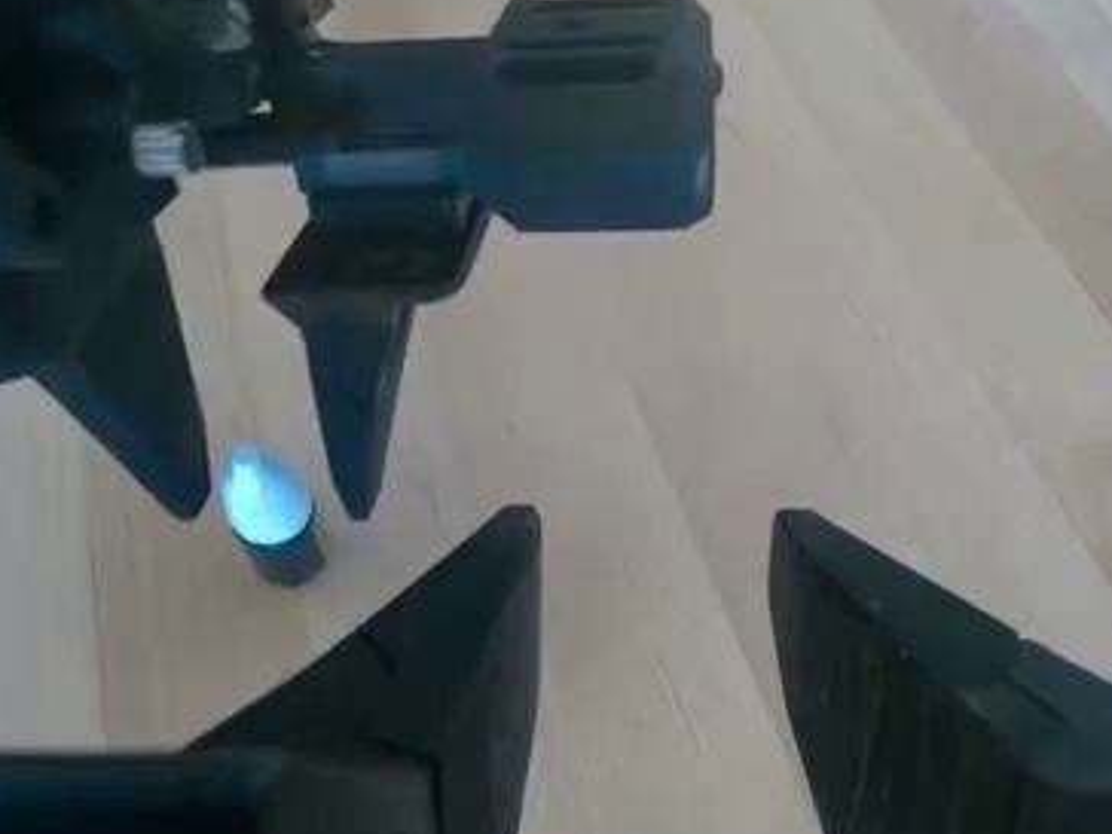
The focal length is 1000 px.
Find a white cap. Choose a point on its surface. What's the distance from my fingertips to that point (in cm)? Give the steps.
Where the fingertips would meet: pixel (666, 567), depth ≈ 10.9 cm
White cap: pixel (264, 496), depth ≈ 21.8 cm
Forward = object depth − fingertip depth = 21.8 − 10.9 = 10.9 cm
Right of the fingertips ≈ -7.8 cm
Down from the fingertips ≈ 0.3 cm
Total distance = √(forward² + right² + down²) = √(10.9² + (-7.8)² + 0.3²) = 13.4 cm
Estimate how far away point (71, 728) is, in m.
0.216
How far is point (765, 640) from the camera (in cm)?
23.2
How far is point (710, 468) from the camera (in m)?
0.256
